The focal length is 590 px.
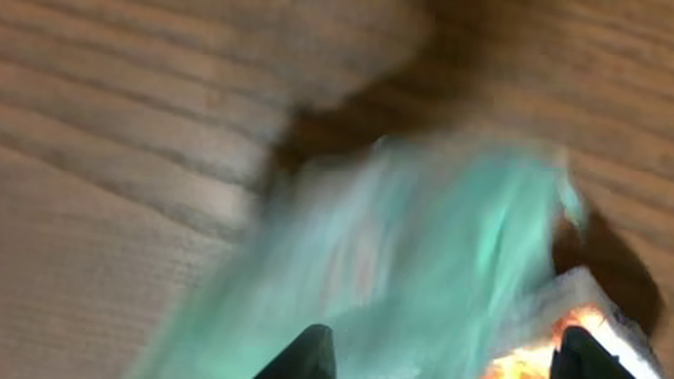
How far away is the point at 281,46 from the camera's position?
0.181 m

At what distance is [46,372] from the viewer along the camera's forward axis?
0.758ft

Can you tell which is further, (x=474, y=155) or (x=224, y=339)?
(x=224, y=339)

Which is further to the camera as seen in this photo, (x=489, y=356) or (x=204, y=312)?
(x=204, y=312)

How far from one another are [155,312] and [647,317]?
0.172 m

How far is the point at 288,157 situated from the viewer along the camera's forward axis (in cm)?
19.3

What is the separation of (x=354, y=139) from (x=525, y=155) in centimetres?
5.5

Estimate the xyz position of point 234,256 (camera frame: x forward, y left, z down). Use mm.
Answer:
(207, 33, 22)

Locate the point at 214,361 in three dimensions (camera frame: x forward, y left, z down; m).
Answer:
(0.223, 0.042, 0.060)

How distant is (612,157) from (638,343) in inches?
2.31

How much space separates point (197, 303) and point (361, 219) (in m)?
0.064

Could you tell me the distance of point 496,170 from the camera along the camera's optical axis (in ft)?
0.612

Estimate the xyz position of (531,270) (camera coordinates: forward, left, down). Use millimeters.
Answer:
(195, -66, 28)

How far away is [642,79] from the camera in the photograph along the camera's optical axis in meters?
0.171

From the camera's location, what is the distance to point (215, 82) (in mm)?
187

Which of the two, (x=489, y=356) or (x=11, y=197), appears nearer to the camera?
(x=489, y=356)

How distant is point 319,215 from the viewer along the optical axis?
7.83 inches

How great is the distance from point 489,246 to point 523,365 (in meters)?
0.039

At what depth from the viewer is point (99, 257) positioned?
21.2cm

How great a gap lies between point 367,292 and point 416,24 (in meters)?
0.090

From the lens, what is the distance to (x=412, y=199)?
0.194 meters
